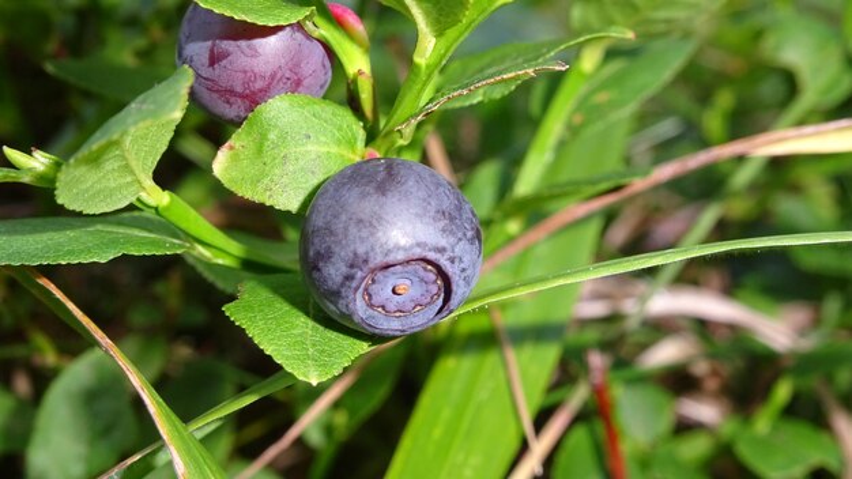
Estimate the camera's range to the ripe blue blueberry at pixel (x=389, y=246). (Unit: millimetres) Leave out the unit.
65
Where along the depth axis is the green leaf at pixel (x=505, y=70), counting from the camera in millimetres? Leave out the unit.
74
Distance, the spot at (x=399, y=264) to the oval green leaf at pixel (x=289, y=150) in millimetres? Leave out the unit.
10
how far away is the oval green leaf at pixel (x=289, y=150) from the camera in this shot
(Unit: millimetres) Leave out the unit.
73
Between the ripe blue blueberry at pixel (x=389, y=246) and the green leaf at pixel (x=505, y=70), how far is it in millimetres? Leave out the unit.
14
